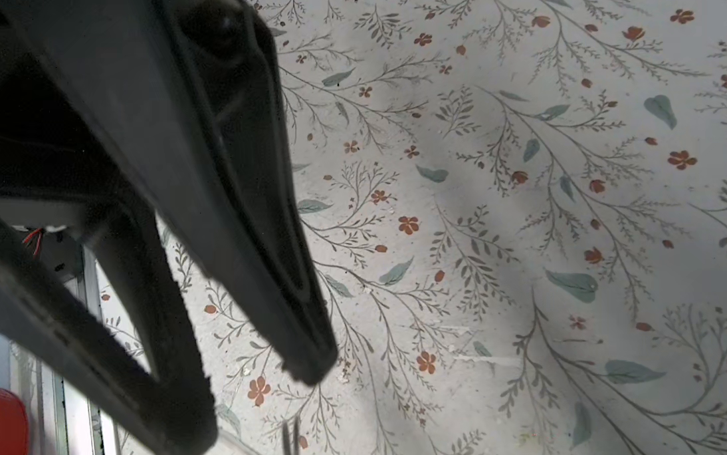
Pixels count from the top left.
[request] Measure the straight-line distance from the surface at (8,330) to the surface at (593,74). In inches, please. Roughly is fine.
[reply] 18
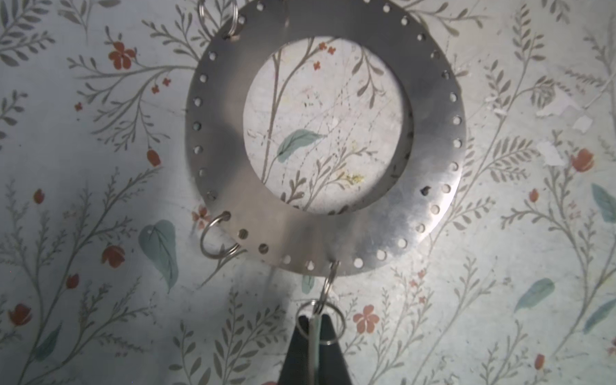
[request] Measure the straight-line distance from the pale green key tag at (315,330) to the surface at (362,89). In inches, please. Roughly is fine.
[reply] 4
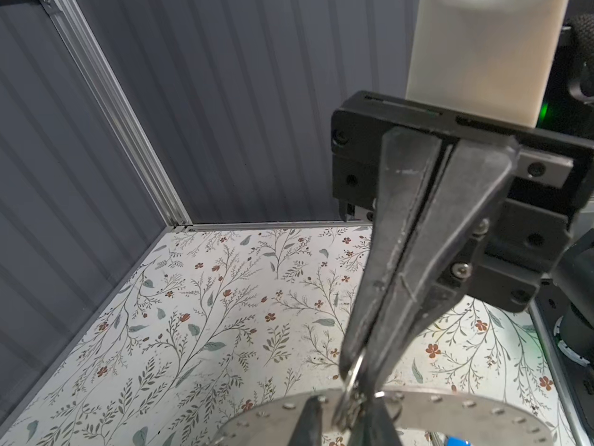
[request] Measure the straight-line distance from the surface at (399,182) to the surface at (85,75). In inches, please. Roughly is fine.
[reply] 28
